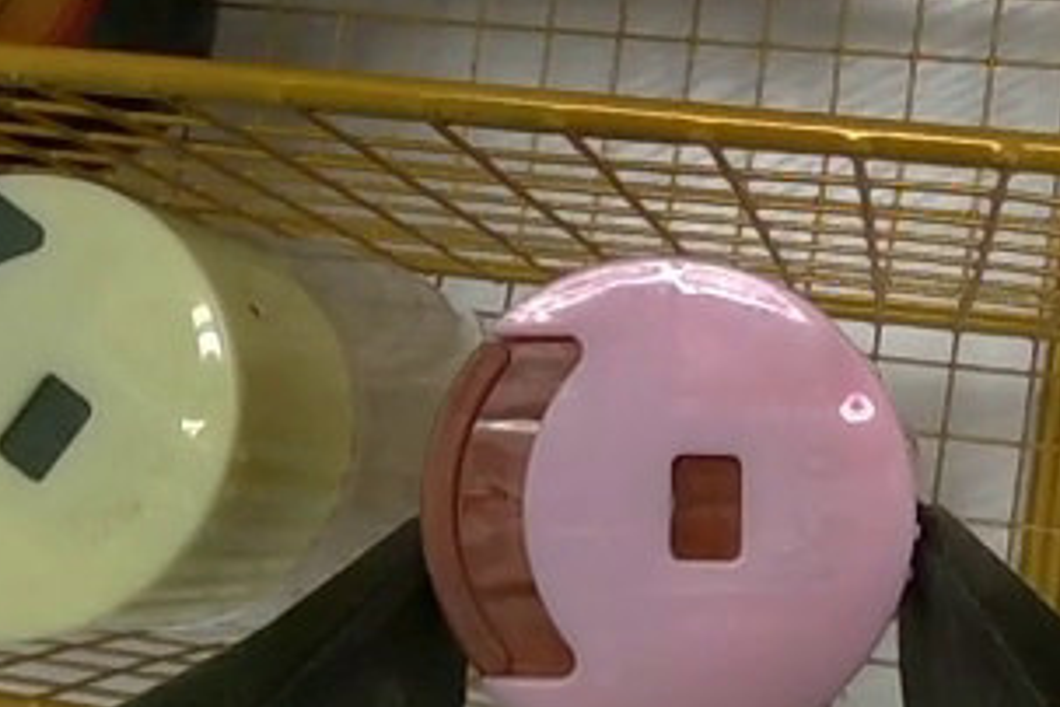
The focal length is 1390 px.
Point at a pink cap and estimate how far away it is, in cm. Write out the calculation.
Pixel: (669, 474)
Edge pixels: (425, 511), (914, 511)
Apparent size = 914 - 425 = 489 px
Actual size: about 4.4 cm
Distance = focal length * actual size / apparent size = 1390 * 4.4 / 489 = 12.5 cm
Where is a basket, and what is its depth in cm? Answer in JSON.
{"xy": [988, 61], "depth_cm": 26.7}
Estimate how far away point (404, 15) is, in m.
0.277
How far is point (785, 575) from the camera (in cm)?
12.3
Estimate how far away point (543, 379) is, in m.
0.122
